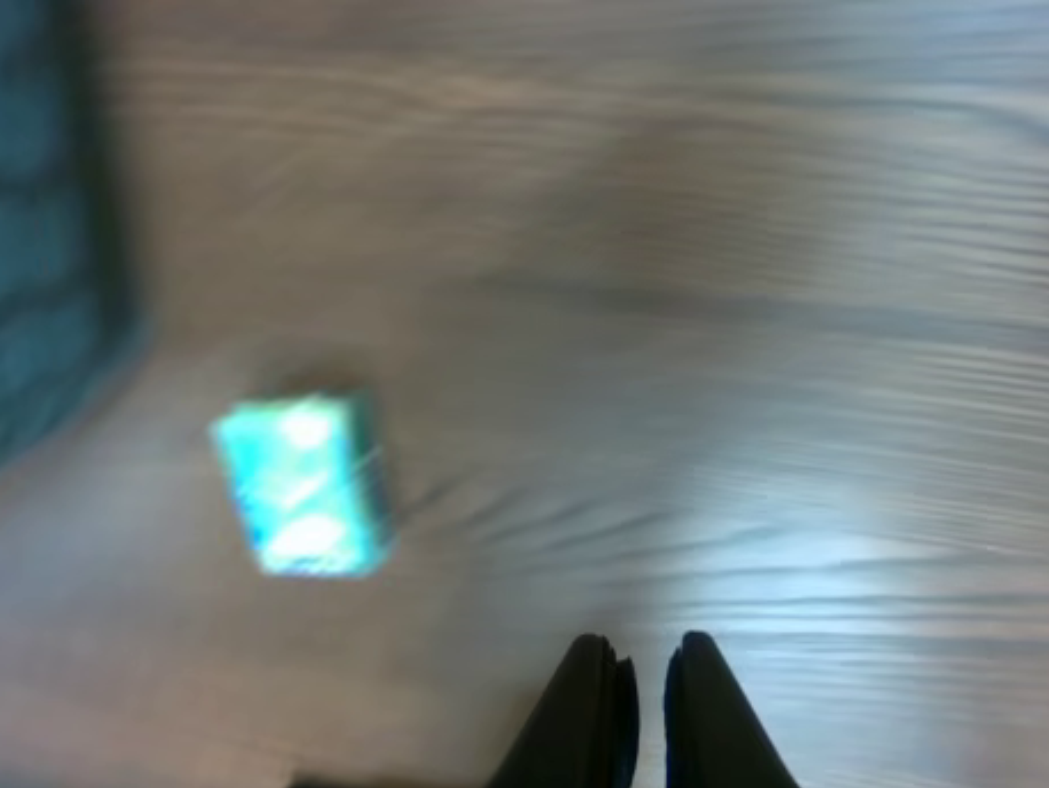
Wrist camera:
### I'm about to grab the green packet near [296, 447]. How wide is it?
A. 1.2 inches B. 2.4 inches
B

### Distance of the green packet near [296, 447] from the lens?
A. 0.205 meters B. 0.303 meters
B

